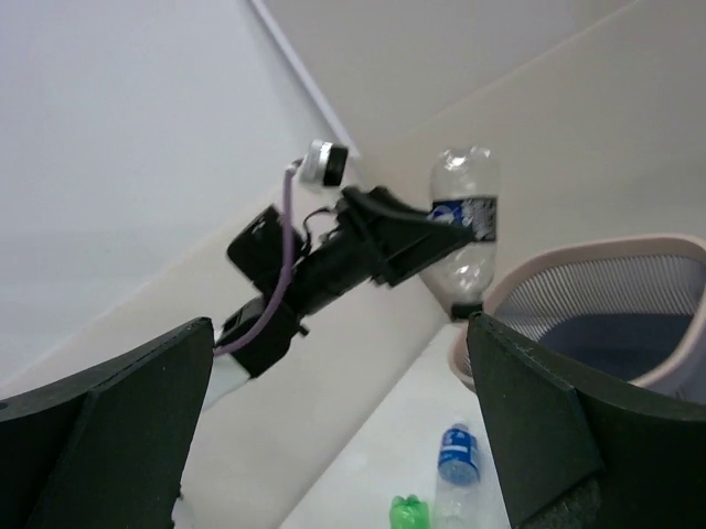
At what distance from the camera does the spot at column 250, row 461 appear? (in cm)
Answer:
Close to 88.7 centimeters.
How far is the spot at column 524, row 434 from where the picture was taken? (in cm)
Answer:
9.9 centimeters from the camera.
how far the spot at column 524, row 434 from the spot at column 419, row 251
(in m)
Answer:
~0.283 meters
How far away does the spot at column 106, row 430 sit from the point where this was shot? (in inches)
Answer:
The depth is 3.4 inches.
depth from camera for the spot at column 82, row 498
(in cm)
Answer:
7.8 centimeters from the camera.
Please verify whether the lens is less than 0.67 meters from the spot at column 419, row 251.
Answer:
yes
